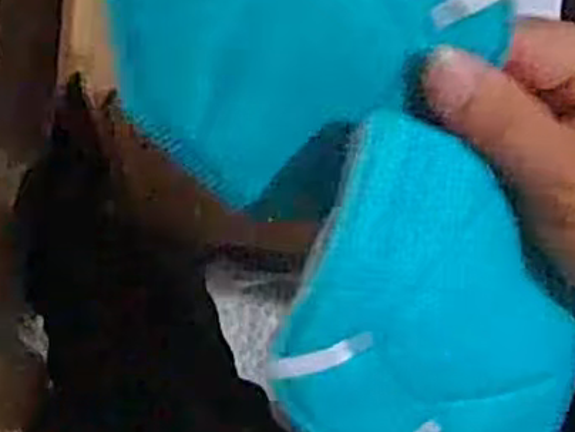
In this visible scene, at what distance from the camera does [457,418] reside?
0.309m

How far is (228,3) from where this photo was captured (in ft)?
0.903

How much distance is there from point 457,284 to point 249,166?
0.242 feet

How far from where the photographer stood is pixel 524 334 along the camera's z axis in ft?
1.025

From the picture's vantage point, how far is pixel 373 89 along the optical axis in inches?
11.16

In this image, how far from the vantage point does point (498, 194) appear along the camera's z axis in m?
0.294

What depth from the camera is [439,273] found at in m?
0.288

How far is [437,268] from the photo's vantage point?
0.287m

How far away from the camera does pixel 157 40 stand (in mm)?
278

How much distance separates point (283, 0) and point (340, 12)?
0.016 meters

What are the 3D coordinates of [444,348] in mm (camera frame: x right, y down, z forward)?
(50, 42, 299)

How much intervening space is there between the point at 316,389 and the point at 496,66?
0.359 feet

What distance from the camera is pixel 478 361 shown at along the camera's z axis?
1.007 feet

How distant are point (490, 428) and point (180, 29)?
6.49 inches

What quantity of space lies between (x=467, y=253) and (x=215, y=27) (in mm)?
101

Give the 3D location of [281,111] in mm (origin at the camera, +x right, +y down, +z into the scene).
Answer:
(-2, -31, 289)

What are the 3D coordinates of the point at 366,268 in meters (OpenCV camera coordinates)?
(0.023, 0.016, 0.276)

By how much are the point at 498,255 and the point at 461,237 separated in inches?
0.69
